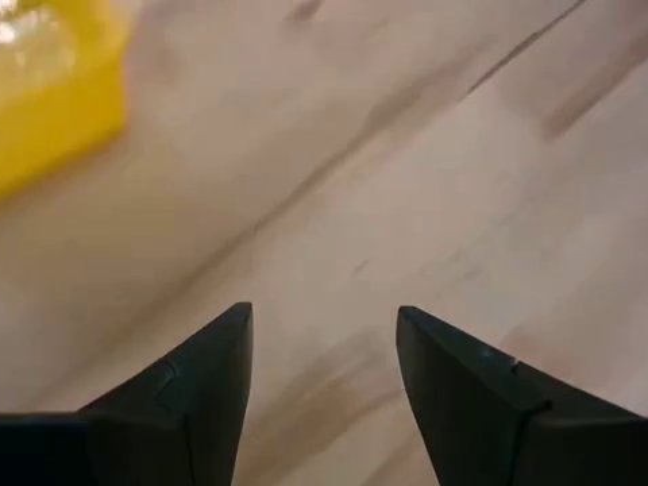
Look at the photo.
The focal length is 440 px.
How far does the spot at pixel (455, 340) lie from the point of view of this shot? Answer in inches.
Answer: 3.4 inches
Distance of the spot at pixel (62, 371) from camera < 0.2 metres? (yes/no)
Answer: Yes
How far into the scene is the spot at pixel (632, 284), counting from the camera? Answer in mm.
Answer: 204 millimetres
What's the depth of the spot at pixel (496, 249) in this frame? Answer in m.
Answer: 0.197 metres
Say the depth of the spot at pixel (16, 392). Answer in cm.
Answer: 14.5 centimetres
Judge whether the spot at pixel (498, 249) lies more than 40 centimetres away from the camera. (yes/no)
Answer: No
